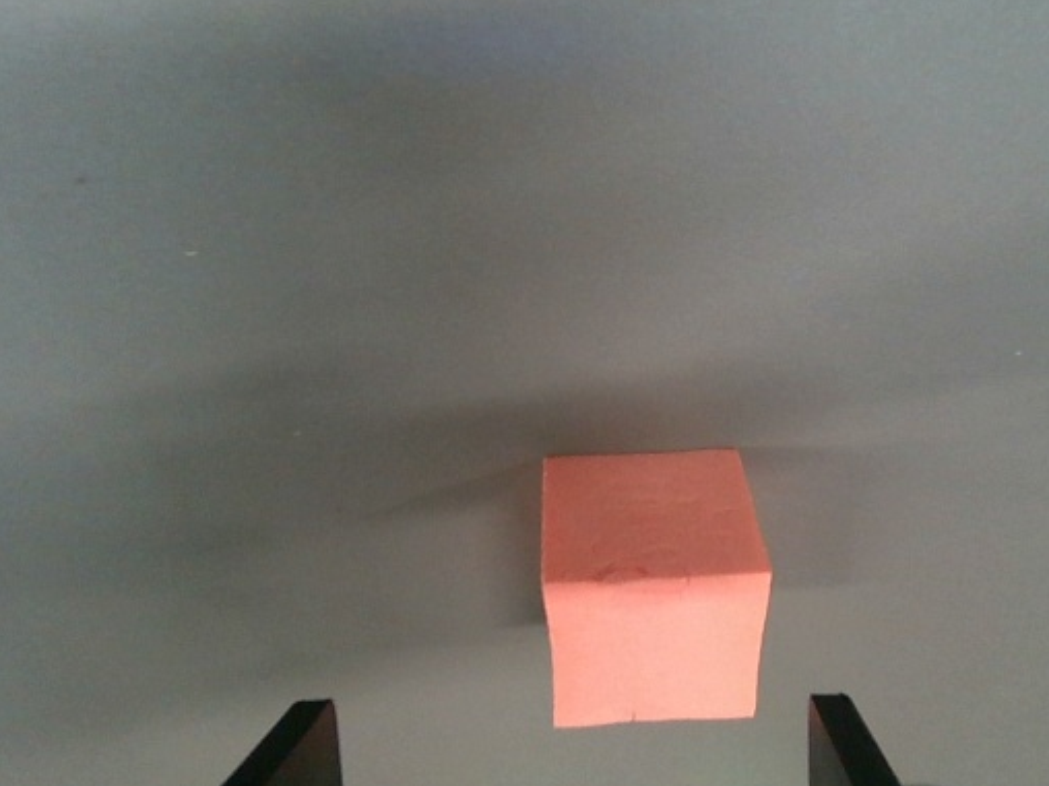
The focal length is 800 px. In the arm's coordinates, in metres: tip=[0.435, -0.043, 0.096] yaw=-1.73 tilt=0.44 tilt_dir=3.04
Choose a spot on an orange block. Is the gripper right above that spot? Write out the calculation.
Orange block: at (653, 582)
Where the gripper would land: (580, 433)
Error right in the picture ~ 0.019 m
Error up in the picture ~ -0.011 m
Picture right, in the arm's axes = (cos(yaw), sin(yaw)) = (cos(-1.73), sin(-1.73)) = (-0.159, -0.987)
Picture up, in the arm's axes = (-sin(yaw), cos(yaw)) = (0.987, -0.159)
Move = error right * picture right + error up * picture up = 0.019 * (-0.159, -0.987) + (-0.011) * (0.987, -0.159) = (-0.014, -0.017) m
Goal = tip + move = (0.435, -0.043) + (-0.014, -0.017) = (0.421, -0.060) m
Length of the move = sqrt((-0.014)**2 + (-0.017)**2) = 0.022 m
Lined up (within 0.02 m)? 0.022 >= 0.02, so no
